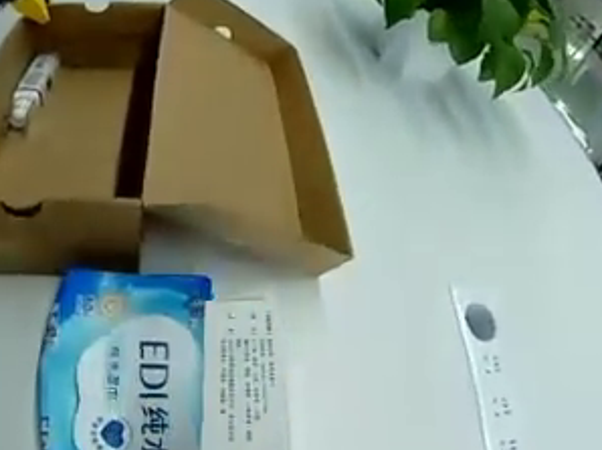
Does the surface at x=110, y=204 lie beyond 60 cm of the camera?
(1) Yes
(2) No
2
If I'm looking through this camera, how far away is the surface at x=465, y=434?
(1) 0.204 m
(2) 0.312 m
2
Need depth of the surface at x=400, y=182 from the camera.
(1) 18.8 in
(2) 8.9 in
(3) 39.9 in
1
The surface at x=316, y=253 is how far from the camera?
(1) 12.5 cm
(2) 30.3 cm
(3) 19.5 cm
2
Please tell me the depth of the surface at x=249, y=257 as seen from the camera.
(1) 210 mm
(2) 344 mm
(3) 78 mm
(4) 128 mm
2
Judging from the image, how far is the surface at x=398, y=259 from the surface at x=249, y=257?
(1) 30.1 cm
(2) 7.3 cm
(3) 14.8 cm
3
